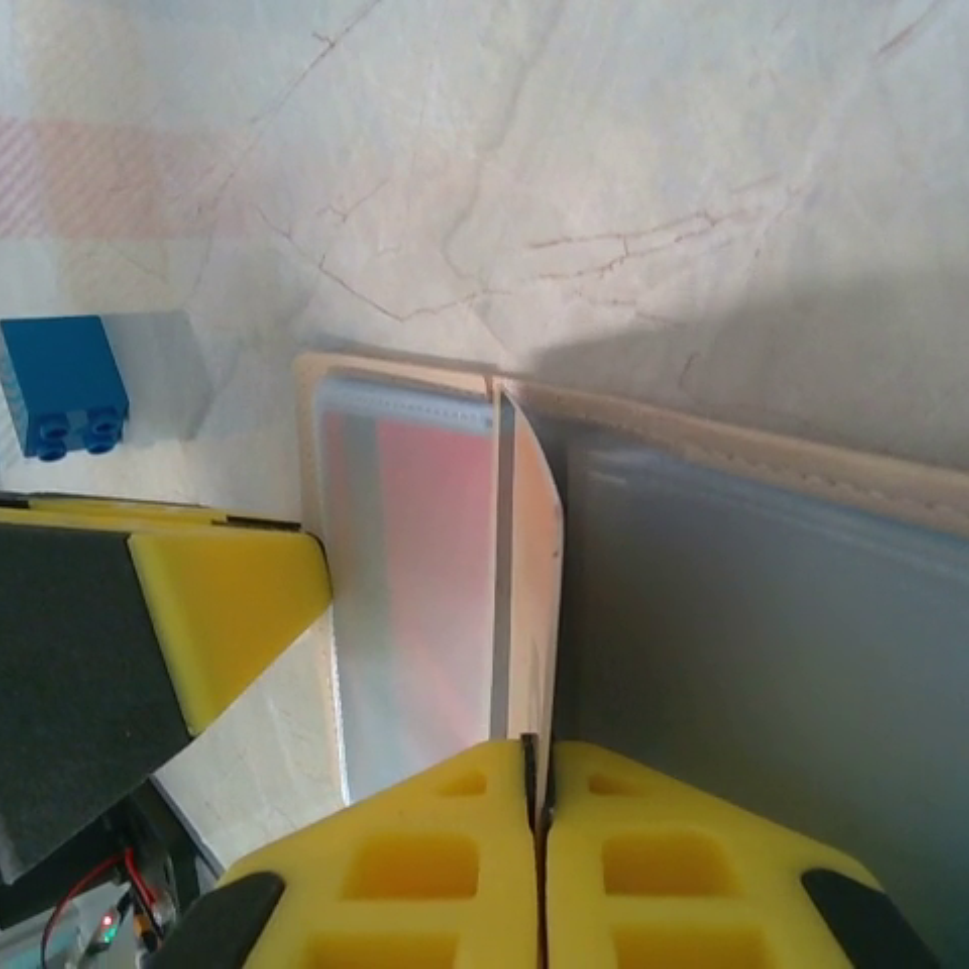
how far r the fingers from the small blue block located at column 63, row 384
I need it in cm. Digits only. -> 25.0
